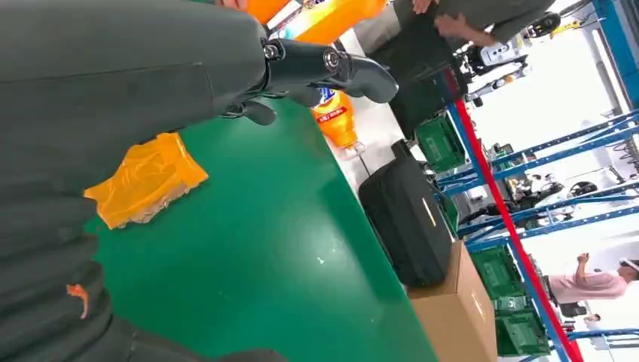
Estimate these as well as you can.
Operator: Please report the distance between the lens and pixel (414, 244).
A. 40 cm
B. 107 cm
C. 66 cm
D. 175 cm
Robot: C. 66 cm
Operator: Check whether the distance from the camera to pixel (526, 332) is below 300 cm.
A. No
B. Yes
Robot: B. Yes
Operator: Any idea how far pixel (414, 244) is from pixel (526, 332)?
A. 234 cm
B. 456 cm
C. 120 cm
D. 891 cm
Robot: A. 234 cm
